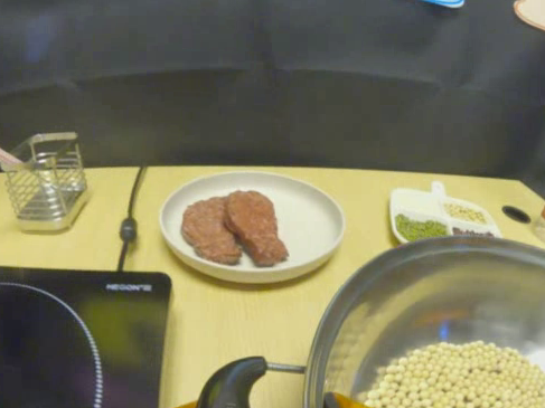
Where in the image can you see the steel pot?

x=507, y=311

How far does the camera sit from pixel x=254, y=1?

19.0 in.

